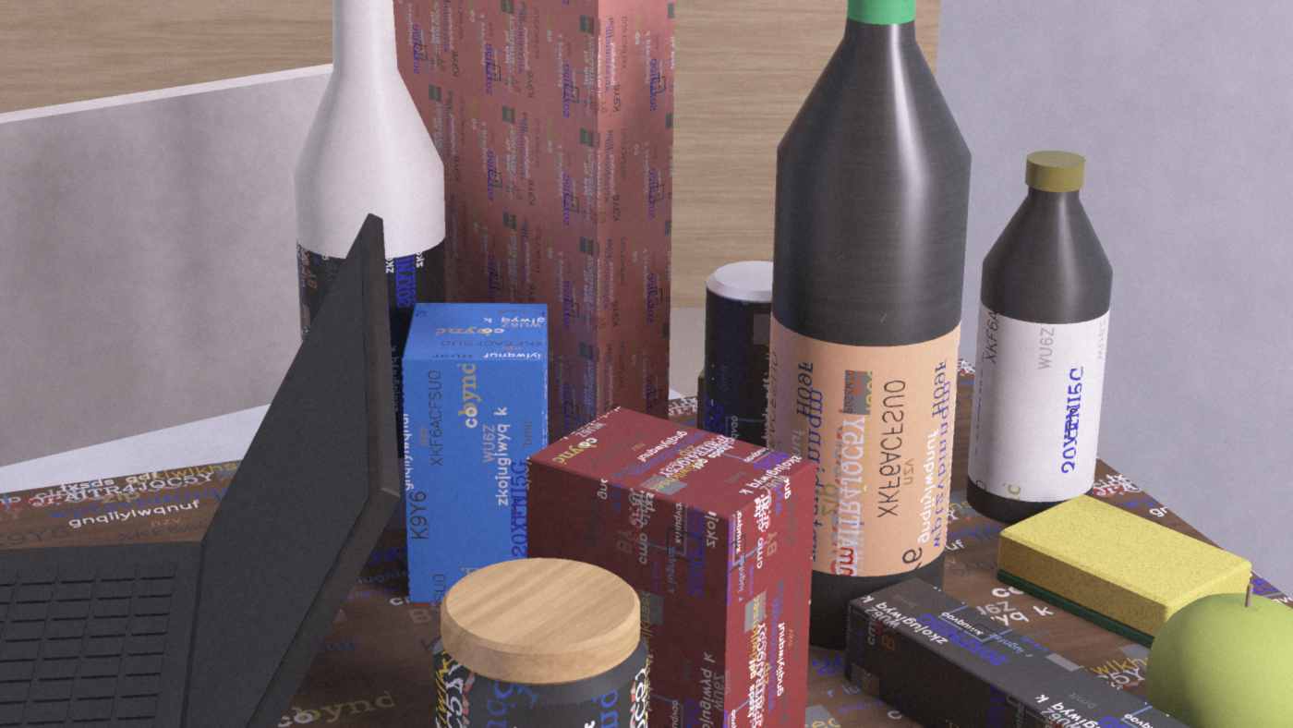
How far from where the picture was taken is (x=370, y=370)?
93.9 centimetres

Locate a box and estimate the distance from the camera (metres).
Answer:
(470, 436), 1.100 metres

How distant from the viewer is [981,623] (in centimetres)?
103.5

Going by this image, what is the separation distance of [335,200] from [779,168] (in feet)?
0.78

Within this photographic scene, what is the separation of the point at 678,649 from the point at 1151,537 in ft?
1.13

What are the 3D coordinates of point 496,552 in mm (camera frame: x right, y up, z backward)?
(-73, -91, -1123)

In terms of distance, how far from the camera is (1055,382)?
3.901 ft

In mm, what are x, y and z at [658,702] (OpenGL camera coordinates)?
(5, -134, -913)

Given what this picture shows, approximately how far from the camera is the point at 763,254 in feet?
12.15

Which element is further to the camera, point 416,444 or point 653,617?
point 416,444

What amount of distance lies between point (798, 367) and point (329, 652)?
25.9 centimetres

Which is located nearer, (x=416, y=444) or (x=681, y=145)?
(x=416, y=444)

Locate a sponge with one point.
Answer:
(1114,566)

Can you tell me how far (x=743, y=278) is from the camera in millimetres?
1179

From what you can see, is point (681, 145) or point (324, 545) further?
point (681, 145)

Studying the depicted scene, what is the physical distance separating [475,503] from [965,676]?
25.8 cm

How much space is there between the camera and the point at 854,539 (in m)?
1.07

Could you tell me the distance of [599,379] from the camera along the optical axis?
117.7cm

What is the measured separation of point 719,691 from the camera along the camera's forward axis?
35.14 inches
